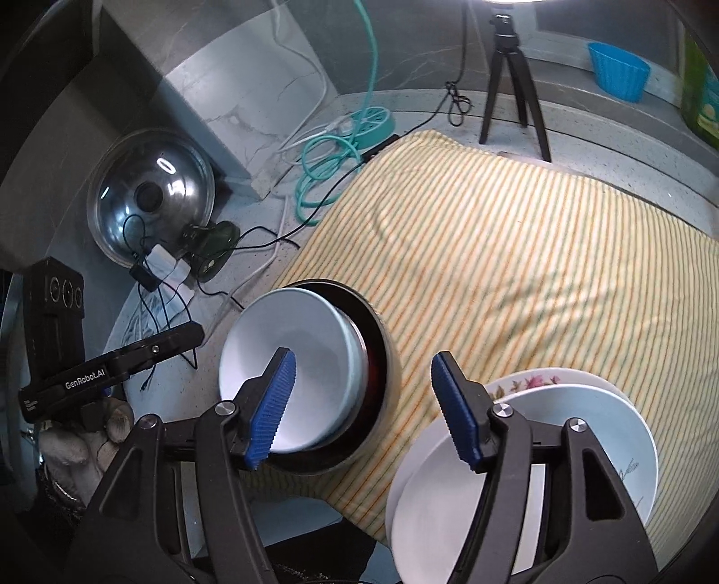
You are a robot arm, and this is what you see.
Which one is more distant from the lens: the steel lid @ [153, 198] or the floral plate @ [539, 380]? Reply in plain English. The steel lid lies farther out.
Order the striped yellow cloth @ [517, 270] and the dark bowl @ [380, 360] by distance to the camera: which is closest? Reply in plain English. The dark bowl is nearer.
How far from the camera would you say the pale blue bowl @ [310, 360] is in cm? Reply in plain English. Roughly 17.6cm.
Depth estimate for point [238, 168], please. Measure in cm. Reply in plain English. That's 47.4cm.
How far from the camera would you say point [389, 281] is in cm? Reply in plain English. Around 26.9cm.
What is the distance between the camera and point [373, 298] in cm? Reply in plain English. Point [373, 298] sits about 26.8cm away.
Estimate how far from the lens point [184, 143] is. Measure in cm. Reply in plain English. Close to 45.4cm.
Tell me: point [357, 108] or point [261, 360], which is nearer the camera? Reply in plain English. Pretty sure it's point [261, 360].
